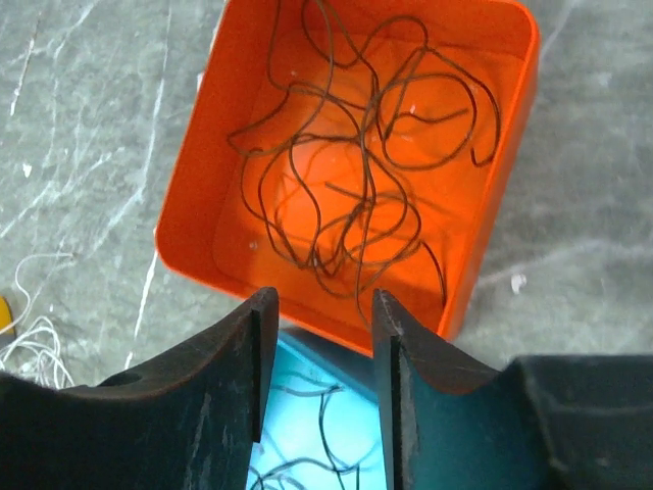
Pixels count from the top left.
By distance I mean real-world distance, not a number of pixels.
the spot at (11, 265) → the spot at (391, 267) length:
36.6cm.
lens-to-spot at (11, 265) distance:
42.0cm.
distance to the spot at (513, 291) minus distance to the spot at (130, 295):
-11.3cm.
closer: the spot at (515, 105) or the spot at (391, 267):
The spot at (515, 105).
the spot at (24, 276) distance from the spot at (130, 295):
13.1cm.
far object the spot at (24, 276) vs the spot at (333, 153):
The spot at (24, 276).
